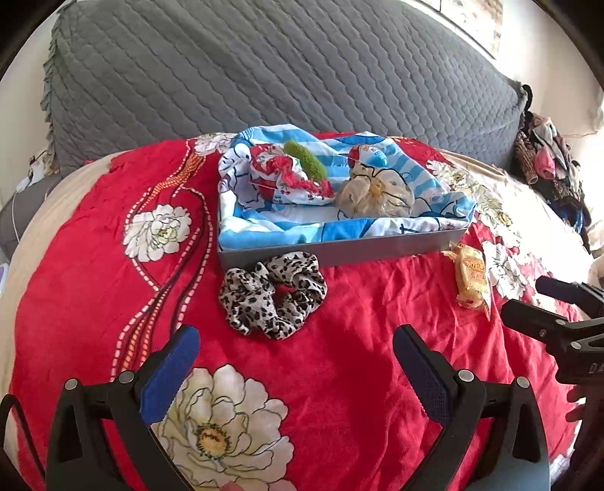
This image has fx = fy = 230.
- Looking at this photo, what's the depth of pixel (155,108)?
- 39.9 centimetres
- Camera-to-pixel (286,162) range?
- 22.9 centimetres
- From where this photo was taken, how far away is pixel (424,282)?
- 22.6 centimetres
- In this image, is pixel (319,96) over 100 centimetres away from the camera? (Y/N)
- N
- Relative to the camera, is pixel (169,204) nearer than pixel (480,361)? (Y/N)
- N
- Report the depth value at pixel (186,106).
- 42.8 centimetres
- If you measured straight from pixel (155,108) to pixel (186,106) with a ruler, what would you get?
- 8.3 centimetres
